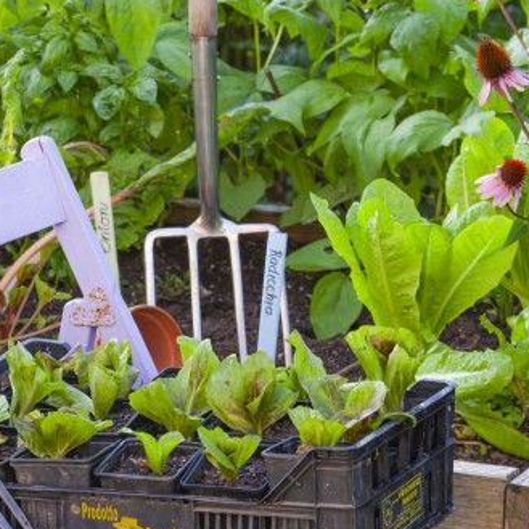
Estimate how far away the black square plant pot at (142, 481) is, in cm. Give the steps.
Edge pixels: (95, 479), (199, 448)
True size ≈ 12.4 cm
Size in the image = √((199 − 95)² + (479 − 448)²) = 109 px
Focal length ≈ 1780 px
Distance = focal length × true size ÷ size in the image = 1780 × 12.4 ÷ 109 = 202.5 cm
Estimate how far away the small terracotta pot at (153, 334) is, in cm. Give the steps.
Edge pixels: (145, 304), (175, 369)
True size ≈ 11.0 cm
Size in the image = √((175 − 145)² + (369 − 304)²) = 72 px
Distance = focal length × true size ÷ size in the image = 1780 × 11.0 ÷ 72 = 271.9 cm
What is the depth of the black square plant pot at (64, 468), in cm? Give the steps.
Edge pixels: (9, 466), (118, 443)
True size ≈ 13.0 cm
Size in the image = √((118 − 9)² + (466 − 443)²) = 111 px
Distance = focal length × true size ÷ size in the image = 1780 × 13.0 ÷ 111 = 208.5 cm
